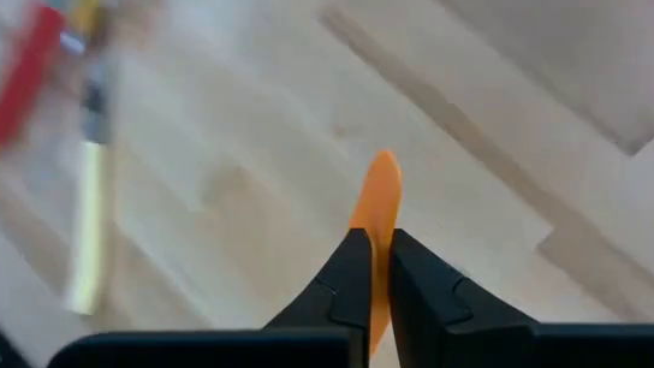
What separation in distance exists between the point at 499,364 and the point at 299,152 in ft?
0.581

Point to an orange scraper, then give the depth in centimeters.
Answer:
(376, 229), 10.2 centimeters

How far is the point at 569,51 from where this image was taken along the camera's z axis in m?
0.167

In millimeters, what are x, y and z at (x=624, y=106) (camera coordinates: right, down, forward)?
(129, -34, 162)

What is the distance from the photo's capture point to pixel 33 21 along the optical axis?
23.6cm

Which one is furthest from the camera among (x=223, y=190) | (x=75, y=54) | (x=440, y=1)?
(x=75, y=54)

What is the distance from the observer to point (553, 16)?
0.168 m

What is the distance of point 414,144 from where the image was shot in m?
0.194

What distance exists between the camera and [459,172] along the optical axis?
18.8 centimetres

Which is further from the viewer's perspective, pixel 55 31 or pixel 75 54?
pixel 75 54

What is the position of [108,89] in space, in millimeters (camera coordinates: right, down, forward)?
(-136, -59, 251)

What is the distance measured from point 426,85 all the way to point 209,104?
122mm

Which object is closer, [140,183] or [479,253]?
[479,253]

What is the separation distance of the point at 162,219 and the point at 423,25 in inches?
7.40

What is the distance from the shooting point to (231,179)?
0.229m

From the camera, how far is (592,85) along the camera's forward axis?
0.165 metres

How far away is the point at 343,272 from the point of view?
3.09 inches
